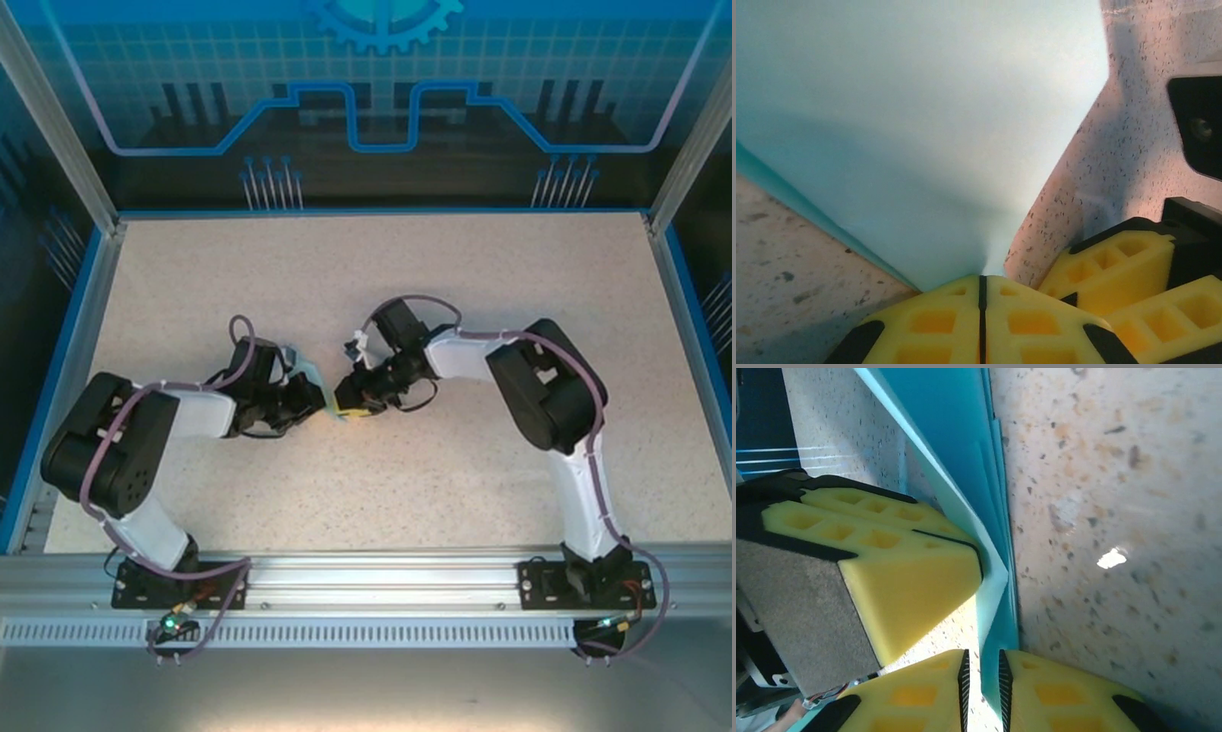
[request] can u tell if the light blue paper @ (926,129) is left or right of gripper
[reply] Left
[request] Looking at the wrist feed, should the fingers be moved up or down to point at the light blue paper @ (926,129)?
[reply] Up
